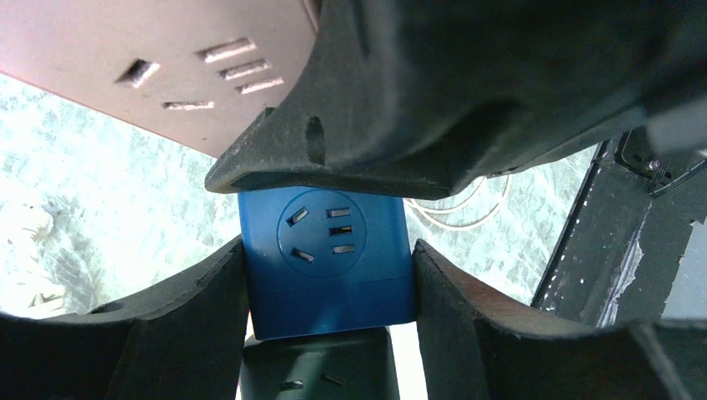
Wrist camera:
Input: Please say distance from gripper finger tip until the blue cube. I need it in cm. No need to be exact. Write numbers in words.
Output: three centimetres
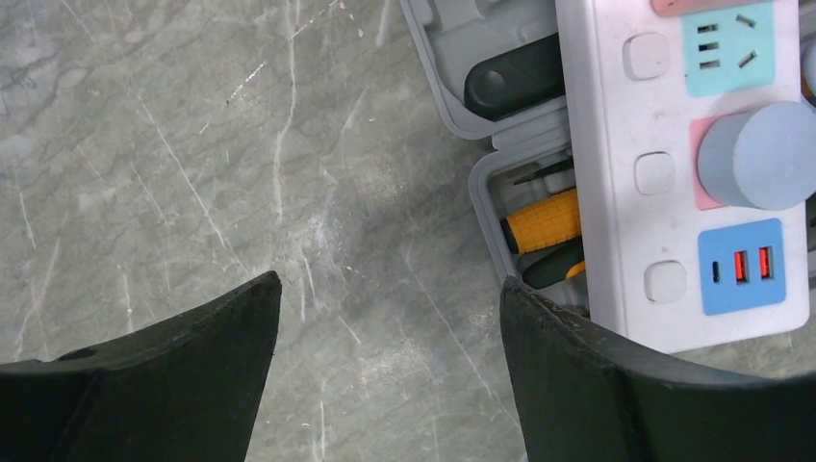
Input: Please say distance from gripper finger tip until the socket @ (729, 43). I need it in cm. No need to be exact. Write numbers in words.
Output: fifteen centimetres
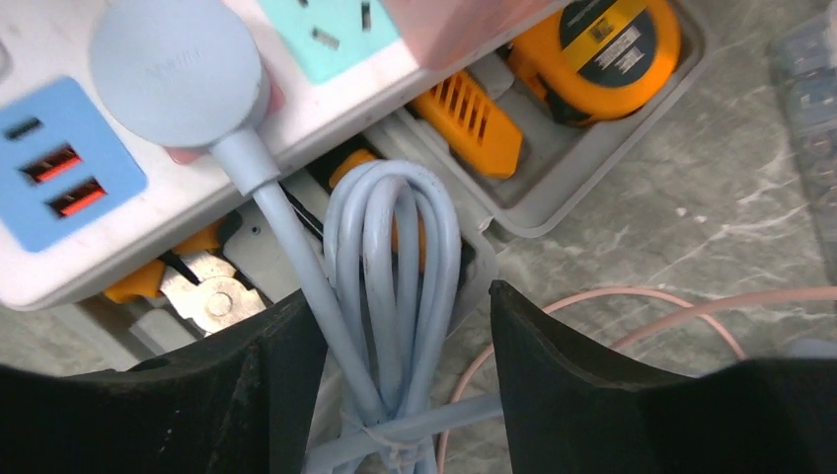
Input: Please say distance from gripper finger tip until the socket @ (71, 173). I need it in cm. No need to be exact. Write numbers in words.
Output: ten centimetres
